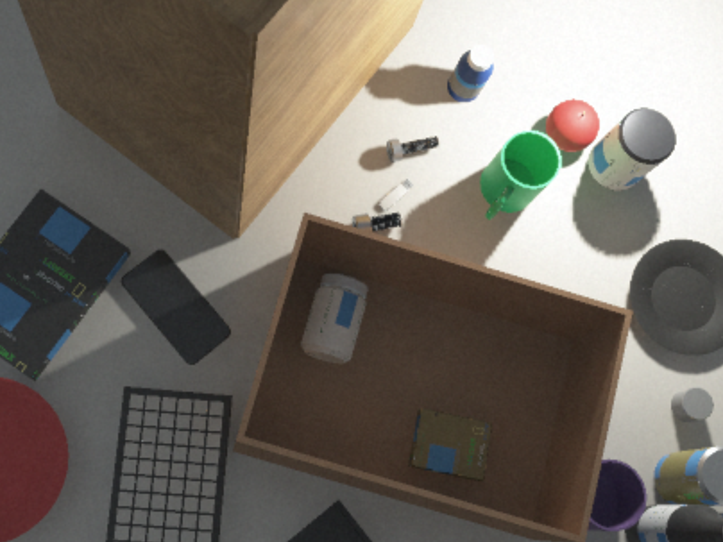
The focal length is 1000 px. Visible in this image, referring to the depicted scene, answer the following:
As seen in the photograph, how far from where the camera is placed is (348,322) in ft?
3.901

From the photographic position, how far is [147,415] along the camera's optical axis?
117.3 cm

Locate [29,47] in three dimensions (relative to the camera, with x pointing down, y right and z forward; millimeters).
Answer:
(-290, -430, 1278)

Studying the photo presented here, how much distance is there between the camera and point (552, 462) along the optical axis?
1.221m

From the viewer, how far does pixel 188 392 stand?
1.190 metres

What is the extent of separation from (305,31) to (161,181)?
458mm

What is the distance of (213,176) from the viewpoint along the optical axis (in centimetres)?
108.1

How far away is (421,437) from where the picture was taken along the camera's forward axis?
120.2 cm

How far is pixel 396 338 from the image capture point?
1253 millimetres

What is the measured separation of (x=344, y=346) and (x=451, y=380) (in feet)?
0.510

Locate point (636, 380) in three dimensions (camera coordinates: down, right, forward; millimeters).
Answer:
(138, 347, 1289)

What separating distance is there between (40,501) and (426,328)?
20.04 inches

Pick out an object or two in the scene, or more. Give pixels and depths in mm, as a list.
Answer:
- bolt (408, 147): 1297 mm
- can (632, 149): 1243 mm

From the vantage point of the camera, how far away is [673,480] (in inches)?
47.41
